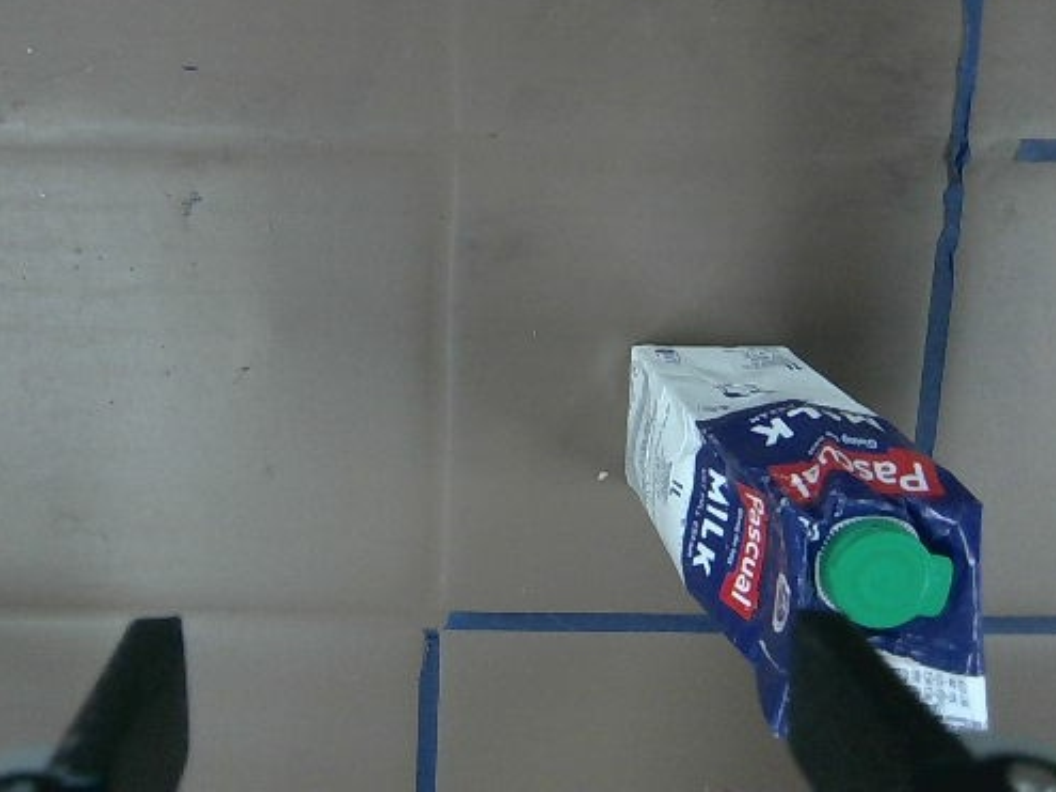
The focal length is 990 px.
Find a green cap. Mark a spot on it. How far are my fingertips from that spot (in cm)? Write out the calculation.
Where the fingertips would meet: at (481, 639), depth ≈ 16.0 cm
Green cap: at (880, 577), depth ≈ 28.5 cm
Ahead = object depth − fingertip depth = 28.5 − 16.0 = 12.5 cm
Right of the fingertips ≈ 12.4 cm
Down from the fingertips ≈ 2.7 cm
Total distance = √(ahead² + right² + down²) = √(12.5² + 12.4² + 2.7²) = 17.8 cm
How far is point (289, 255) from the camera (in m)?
0.46
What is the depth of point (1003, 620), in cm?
49.0
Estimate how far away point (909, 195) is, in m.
0.45
